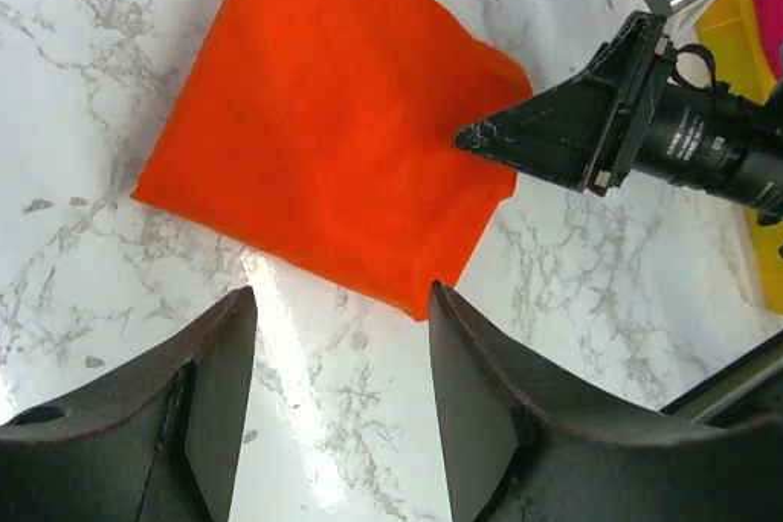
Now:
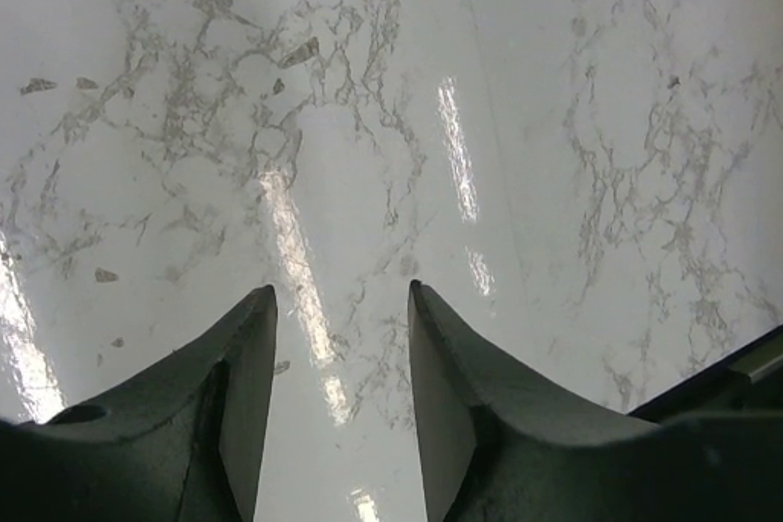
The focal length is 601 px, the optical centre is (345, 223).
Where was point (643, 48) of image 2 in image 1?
hidden
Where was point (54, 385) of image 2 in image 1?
hidden
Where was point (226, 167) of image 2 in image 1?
[196, 263]
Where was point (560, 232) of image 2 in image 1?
[494, 303]
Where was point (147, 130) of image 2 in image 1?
[128, 236]
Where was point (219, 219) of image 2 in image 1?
[191, 308]
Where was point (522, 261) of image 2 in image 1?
hidden
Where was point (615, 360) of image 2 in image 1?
hidden
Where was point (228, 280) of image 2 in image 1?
hidden
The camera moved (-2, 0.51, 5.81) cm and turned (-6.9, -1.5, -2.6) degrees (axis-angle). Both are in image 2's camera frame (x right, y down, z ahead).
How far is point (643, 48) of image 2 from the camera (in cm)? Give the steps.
In image 1: hidden, so can't triangulate
Depth ≈ 41.1 cm
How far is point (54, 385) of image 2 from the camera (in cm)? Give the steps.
In image 1: hidden, so can't triangulate
Depth ≈ 28.1 cm
